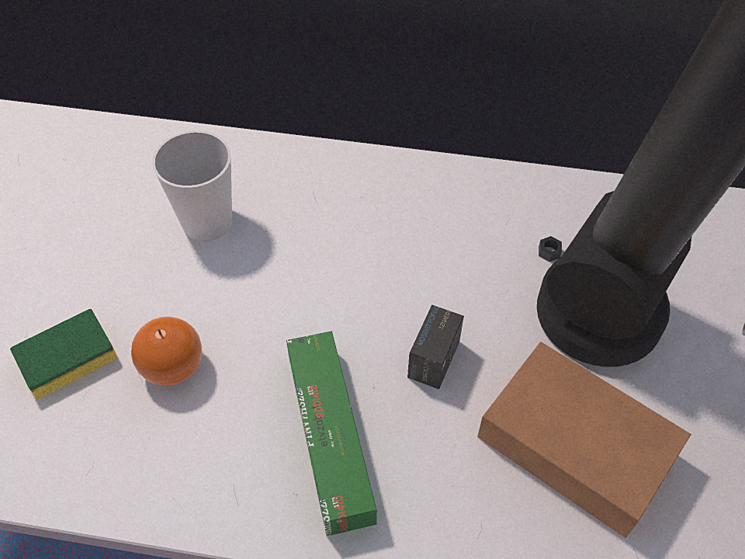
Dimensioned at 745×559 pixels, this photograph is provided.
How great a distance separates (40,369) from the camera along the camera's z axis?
89.1 centimetres

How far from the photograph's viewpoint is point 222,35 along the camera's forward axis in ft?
4.30

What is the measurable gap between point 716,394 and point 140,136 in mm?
786

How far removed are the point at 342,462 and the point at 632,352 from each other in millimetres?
334

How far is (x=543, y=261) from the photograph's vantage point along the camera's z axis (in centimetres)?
100.9

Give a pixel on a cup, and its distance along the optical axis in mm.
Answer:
(195, 167), 1012 mm

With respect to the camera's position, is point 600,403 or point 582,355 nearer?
point 600,403

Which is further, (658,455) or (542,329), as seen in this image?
(542,329)

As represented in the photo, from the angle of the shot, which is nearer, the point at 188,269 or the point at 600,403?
the point at 600,403

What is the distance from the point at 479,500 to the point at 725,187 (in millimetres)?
377

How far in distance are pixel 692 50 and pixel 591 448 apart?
0.67m

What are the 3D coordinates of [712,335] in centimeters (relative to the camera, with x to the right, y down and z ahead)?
(38.4, 6.4, 94.9)

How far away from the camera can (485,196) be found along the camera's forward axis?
1.07 m

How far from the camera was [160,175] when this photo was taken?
96.0 centimetres

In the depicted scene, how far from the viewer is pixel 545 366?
2.850 ft

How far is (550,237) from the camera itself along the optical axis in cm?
101.3

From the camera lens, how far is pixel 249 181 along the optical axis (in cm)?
108.2

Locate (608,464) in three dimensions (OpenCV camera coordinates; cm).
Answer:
(22.7, 17.8, 80.6)
